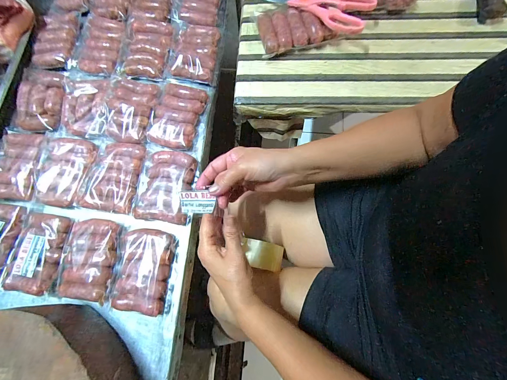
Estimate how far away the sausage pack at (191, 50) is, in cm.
50.5
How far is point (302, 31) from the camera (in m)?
0.42
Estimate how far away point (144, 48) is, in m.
0.50
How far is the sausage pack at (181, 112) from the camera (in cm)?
46.9
